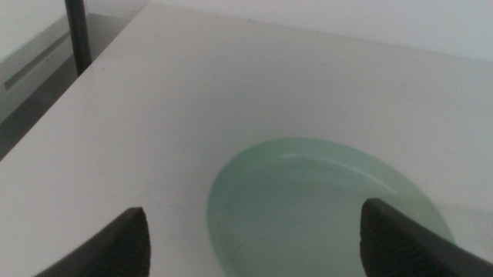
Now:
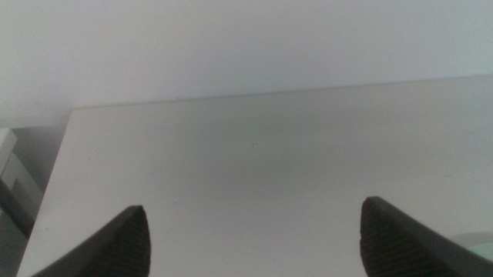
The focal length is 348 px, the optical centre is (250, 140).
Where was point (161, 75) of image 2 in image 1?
out of view
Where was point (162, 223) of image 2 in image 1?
[219, 91]
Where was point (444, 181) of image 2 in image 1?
out of view
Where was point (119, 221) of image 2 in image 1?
on the gripper
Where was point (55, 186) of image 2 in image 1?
[118, 45]
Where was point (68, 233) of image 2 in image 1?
[123, 76]
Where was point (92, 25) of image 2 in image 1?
out of view
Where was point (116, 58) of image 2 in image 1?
out of view
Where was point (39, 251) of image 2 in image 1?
[91, 82]
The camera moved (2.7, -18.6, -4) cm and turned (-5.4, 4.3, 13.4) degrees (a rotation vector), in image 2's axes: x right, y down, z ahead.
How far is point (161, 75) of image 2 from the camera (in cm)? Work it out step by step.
In image 1: out of view, so can't triangulate
Estimated depth ≈ 58.6 cm
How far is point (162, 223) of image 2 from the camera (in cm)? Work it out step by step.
In image 1: (219, 91)
Lens distortion: small
Corrected for the turn = (219, 91) rotated by (5.4, -4.3, -13.4) degrees = (177, 68)
Disparity in y = 68 - 223 = -155 px
Pixels from centre = 68 - 140 = -72 px
Depth = (focal length × move down - pixels from centre × move ahead) / disparity = (348 × (-18.6) - (-72) × (-4)) / (-155) = (-6472.8 - 288) / (-155) = -6760.8 / (-155) = 43.6 cm
